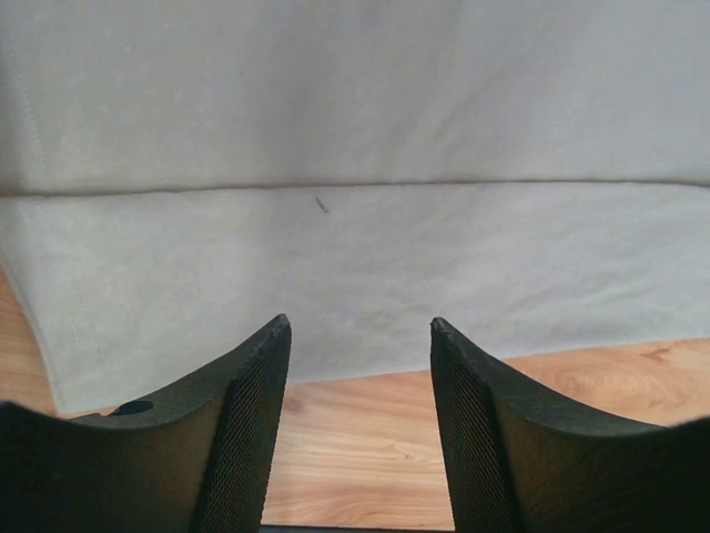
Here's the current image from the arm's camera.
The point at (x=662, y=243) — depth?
26.5 cm

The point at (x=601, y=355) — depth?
30.0 cm

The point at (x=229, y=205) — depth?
20.5 cm

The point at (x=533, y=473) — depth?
6.0 cm

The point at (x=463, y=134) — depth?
21.1 cm

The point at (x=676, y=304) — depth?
29.1 cm

